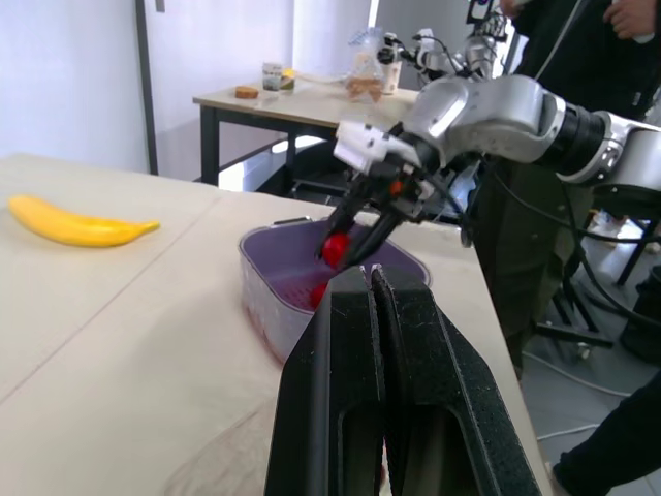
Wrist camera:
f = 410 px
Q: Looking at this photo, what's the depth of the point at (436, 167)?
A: 34.1 centimetres
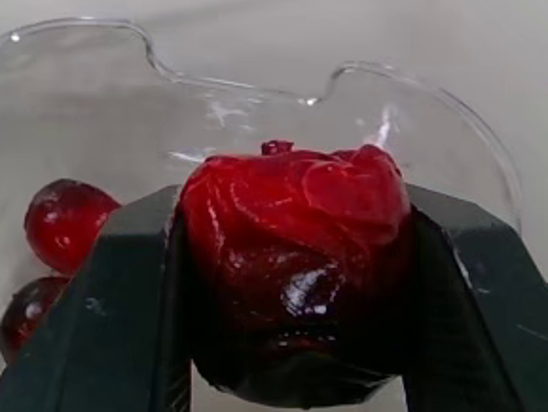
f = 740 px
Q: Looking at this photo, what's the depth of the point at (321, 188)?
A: 8.0 centimetres
